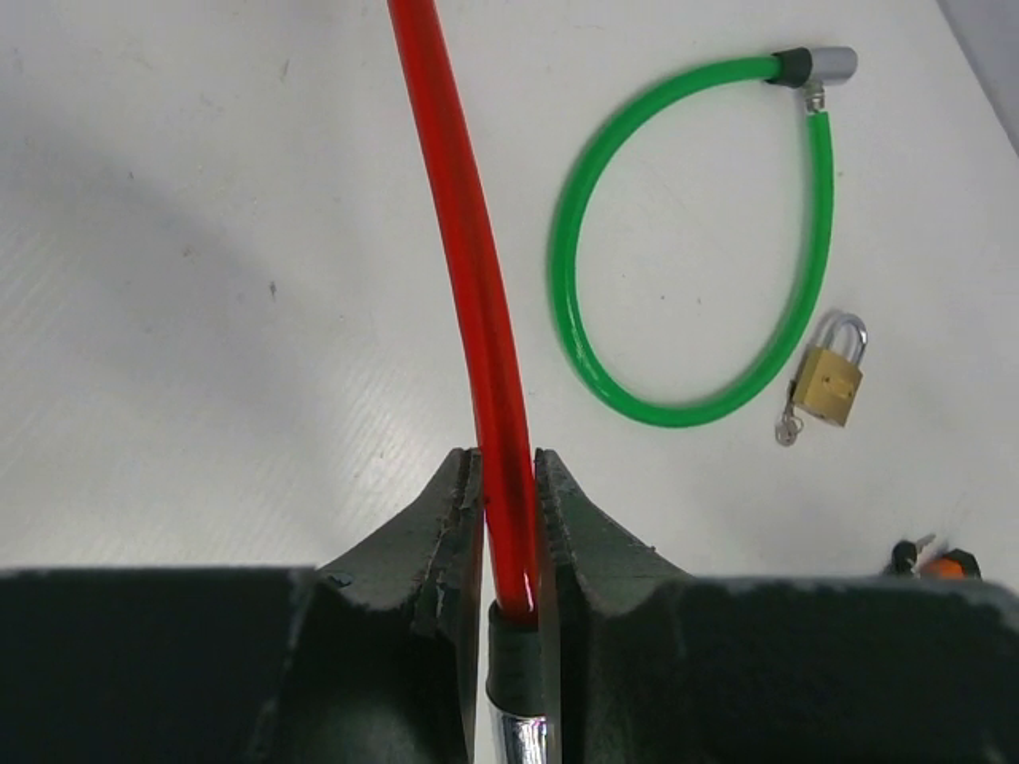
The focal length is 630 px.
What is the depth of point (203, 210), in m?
0.250
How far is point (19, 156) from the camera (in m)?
0.223
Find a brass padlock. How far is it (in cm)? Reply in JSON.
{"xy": [830, 381], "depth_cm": 40.3}
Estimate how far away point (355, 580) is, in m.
0.073
